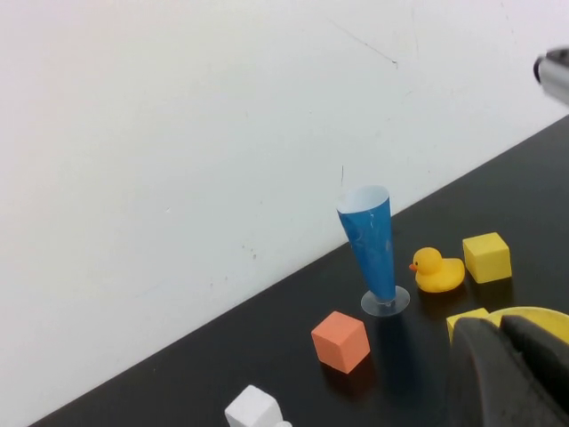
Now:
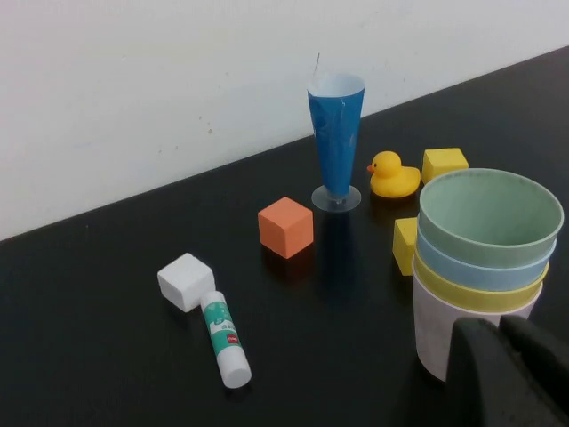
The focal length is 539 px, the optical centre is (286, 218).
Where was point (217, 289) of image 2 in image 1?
[284, 419]
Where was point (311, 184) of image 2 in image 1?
[358, 290]
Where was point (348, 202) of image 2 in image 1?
[398, 303]
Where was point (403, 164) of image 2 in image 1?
[444, 257]
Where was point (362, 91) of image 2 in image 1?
[387, 200]
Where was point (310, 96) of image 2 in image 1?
[340, 214]
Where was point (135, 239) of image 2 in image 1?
[200, 376]
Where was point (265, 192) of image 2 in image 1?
[315, 306]
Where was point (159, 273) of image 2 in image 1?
[226, 411]
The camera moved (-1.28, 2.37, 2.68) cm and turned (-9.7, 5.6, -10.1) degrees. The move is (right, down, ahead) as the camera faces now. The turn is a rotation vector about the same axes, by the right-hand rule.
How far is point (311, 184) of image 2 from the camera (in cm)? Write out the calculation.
Same point in image 1: (358, 290)
Lens distortion: small
With the camera's turn undone = (358, 290) rotated by (9.7, -5.6, 10.1) degrees = (299, 205)
Parallax in y = 205 - 184 = 21 px
Pixels from centre = 205 - 218 = -13 px
Depth = (focal length * move down - pixels from centre * move ahead) / parallax = (539 * 2.37 - (-13) * 2.68) / 21 = (1277.43 - (-34.84)) / 21 = 1312.27 / 21 = 62.5 cm
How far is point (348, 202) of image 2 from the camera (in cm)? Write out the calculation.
Same point in image 1: (398, 303)
Lens distortion: small
With the camera's turn undone = (398, 303) rotated by (9.7, -5.6, 10.1) degrees = (335, 224)
Parallax in y = 224 - 202 = 22 px
Pixels from centre = 224 - 218 = 6 px
Depth = (focal length * move down - pixels from centre * move ahead) / parallax = (539 * 2.37 - 6 * 2.68) / 22 = (1277.43 - 16.08) / 22 = 1261.35 / 22 = 57.3 cm
